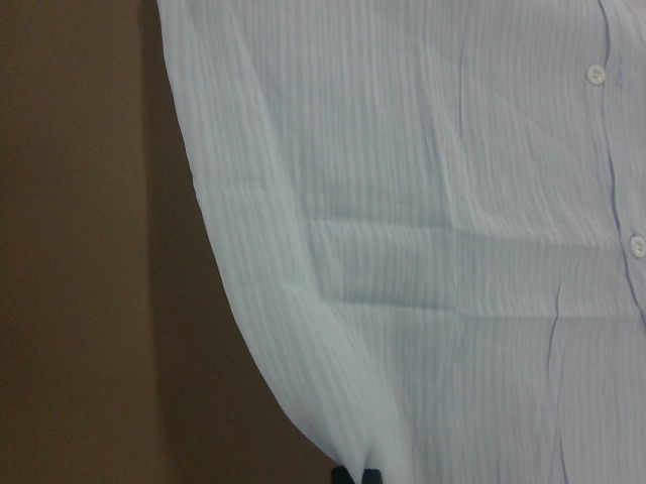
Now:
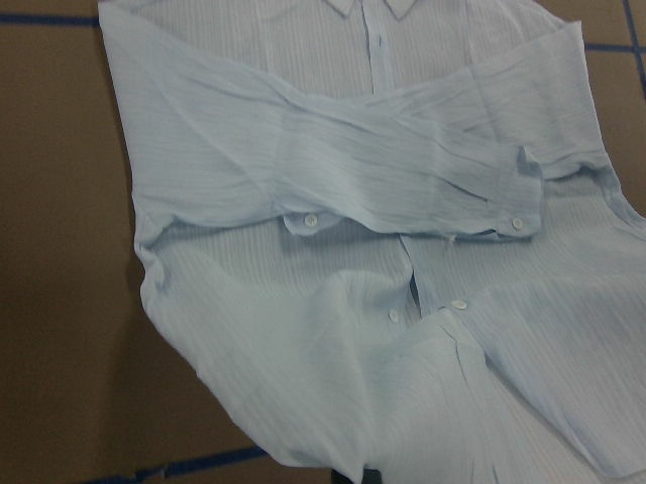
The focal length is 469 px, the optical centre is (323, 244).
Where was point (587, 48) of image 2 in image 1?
out of view
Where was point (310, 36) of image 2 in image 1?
out of view
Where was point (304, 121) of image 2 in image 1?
out of view
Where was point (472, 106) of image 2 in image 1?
out of view
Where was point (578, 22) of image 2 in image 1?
out of view
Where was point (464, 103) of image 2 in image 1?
out of view
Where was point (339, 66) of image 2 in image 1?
out of view
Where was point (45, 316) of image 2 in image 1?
[14, 194]
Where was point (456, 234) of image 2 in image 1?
out of view
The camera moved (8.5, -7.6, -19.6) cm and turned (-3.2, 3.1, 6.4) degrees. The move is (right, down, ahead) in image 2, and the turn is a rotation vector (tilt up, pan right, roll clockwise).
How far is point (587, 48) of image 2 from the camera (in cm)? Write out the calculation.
In image 1: out of view, so can't triangulate
Estimated depth ≈ 61.0 cm
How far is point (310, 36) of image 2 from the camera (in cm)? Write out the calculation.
In image 1: out of view, so can't triangulate
Estimated depth ≈ 49.2 cm
